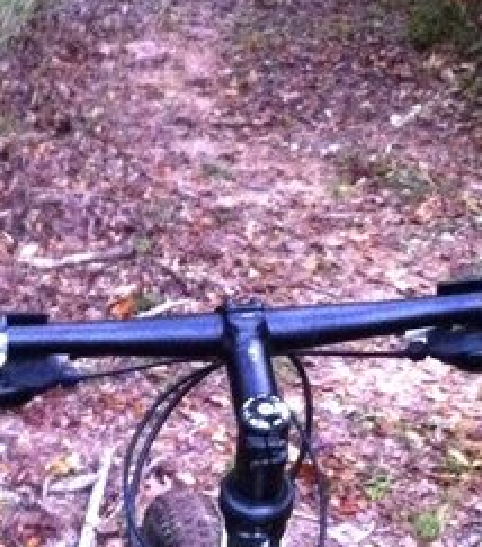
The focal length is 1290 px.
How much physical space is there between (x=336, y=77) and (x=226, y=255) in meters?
2.41

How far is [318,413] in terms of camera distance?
447 centimetres

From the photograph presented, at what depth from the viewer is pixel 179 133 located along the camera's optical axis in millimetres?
6697

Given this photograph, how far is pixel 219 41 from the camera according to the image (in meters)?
8.14

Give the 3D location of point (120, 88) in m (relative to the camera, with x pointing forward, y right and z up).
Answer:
(7.21, -0.68, 1.04)

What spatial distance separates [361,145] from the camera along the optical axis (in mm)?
6514

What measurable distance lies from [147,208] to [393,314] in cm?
400

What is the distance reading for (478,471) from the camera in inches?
164

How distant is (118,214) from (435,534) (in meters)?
2.26

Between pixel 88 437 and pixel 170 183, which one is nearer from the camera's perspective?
pixel 88 437

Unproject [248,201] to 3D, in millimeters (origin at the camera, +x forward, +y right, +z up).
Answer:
(5901, 35, 331)

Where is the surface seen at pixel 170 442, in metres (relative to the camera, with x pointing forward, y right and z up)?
(4.21, -0.23, -0.55)

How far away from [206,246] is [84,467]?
5.15ft

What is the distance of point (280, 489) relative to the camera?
1.71 metres

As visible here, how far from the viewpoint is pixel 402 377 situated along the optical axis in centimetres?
466

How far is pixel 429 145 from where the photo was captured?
6.44 m

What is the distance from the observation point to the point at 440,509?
13.1ft

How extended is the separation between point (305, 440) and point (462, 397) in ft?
8.81

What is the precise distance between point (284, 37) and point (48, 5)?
1.53 meters
